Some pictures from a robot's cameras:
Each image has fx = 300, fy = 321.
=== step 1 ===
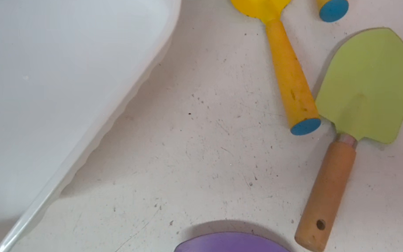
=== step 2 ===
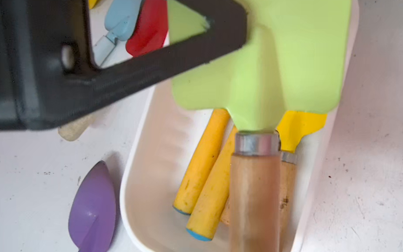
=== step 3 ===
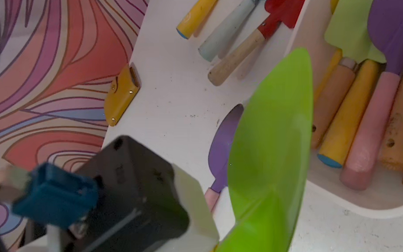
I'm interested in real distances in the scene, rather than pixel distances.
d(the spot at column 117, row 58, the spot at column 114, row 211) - 26.5 inches
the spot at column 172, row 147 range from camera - 19.8 inches
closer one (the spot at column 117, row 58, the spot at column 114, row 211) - the spot at column 114, row 211
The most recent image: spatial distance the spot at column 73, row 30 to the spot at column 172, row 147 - 13.8 inches
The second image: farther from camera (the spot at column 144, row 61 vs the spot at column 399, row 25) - the spot at column 399, row 25
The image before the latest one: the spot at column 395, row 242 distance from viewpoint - 8.1 inches
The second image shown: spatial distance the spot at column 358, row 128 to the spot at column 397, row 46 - 3.0 inches
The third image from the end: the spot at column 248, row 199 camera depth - 9.8 inches
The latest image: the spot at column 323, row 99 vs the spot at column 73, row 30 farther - the spot at column 73, row 30
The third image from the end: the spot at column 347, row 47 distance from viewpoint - 9.9 inches
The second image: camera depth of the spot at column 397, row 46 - 9.3 inches
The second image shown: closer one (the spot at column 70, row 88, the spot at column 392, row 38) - the spot at column 70, row 88
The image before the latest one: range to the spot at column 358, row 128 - 9.4 inches
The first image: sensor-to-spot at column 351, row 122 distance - 9.2 inches
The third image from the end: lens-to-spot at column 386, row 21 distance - 9.9 inches
